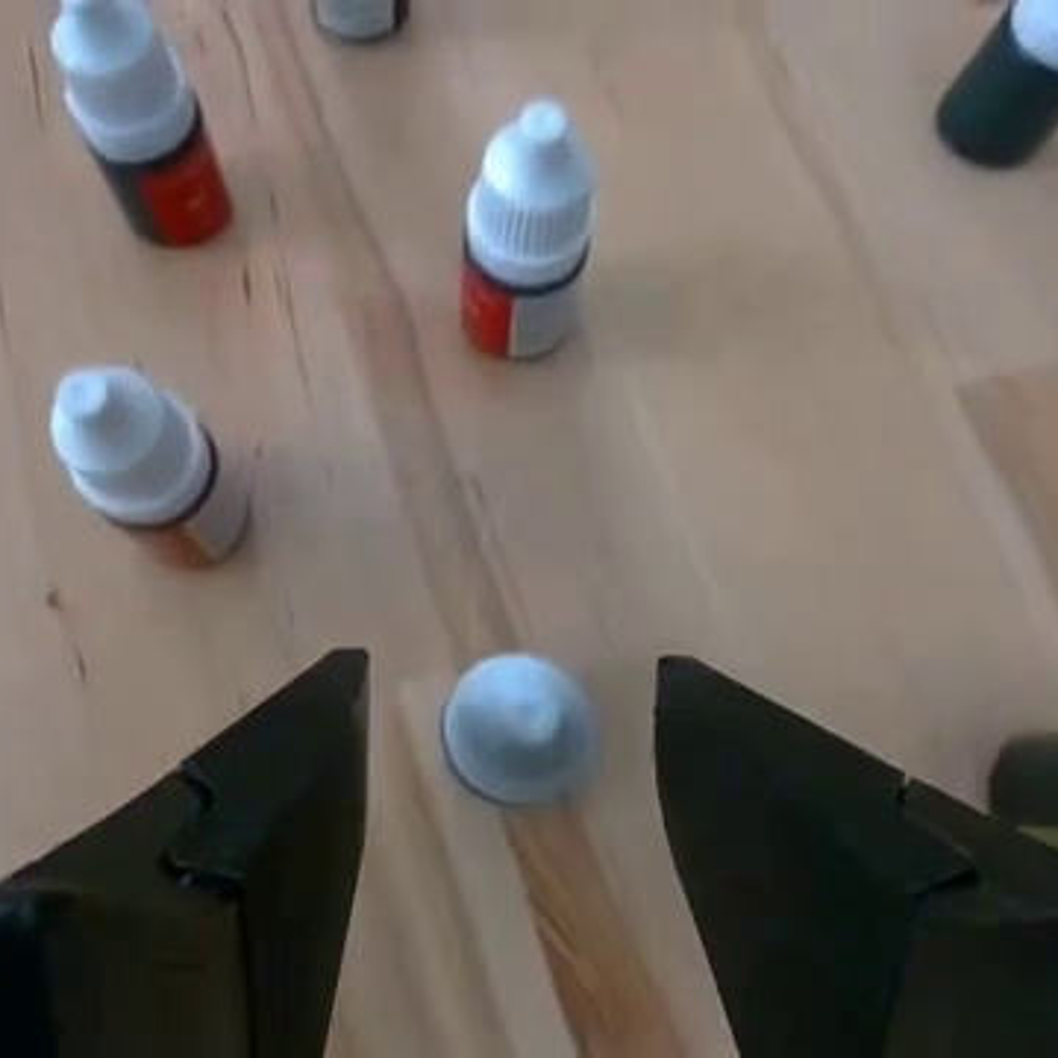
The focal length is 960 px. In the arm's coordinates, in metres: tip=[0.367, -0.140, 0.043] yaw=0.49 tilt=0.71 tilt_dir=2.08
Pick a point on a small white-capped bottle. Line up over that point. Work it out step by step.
Small white-capped bottle: pixel (151, 474)
Going straight down, the gripper lands at: (530, 703)
Offset right in the image ≈ -0.047 m
Offset up in the image ≈ 0.029 m
Image right, in the arm's axes = (cos(yaw), sin(yaw)) = (cos(0.49), sin(0.49)) = (0.882, 0.471)
Image up, in the arm's axes = (-sin(yaw), cos(yaw)) = (-0.471, 0.882)
Move = offset right × image right + offset up × image up = -0.047 × (0.882, 0.471) + 0.029 × (-0.471, 0.882) = (-0.055, 0.003) m
Goal = tip + move = (0.367, -0.140) + (-0.055, 0.003) = (0.312, -0.137) m
Length of the move = √((-0.055)² + 0.003²) = 0.055 m
Lined up to begin with (within 0.02 m)? 0.055 ≥ 0.02, so no
